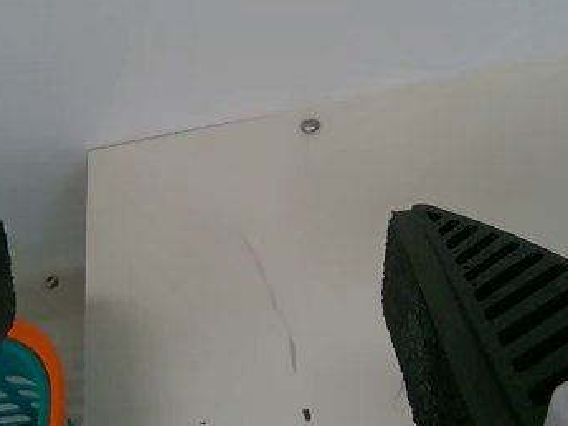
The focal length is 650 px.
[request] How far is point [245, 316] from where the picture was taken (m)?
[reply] 0.400 metres.
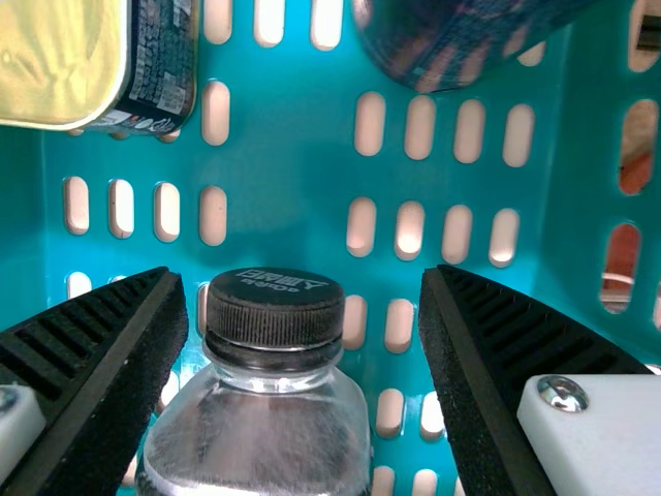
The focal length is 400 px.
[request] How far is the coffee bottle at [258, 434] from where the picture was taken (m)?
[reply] 0.100 metres.
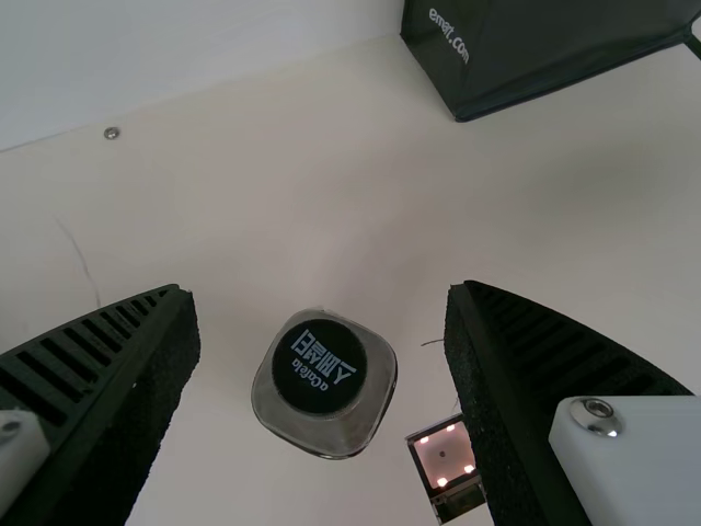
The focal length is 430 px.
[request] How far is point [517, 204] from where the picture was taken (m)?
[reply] 0.386 metres.
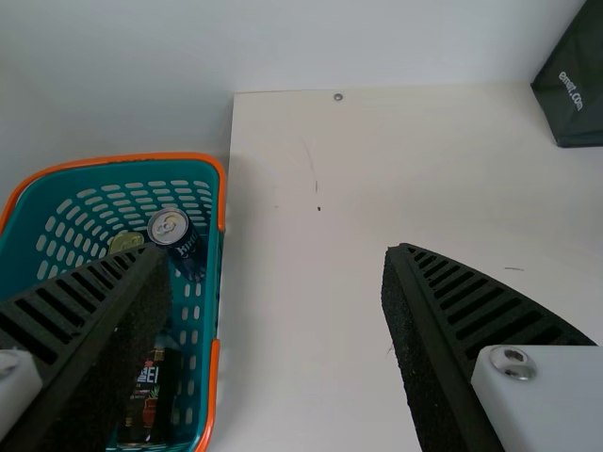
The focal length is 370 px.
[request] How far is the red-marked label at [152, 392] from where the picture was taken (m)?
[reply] 0.468 metres.
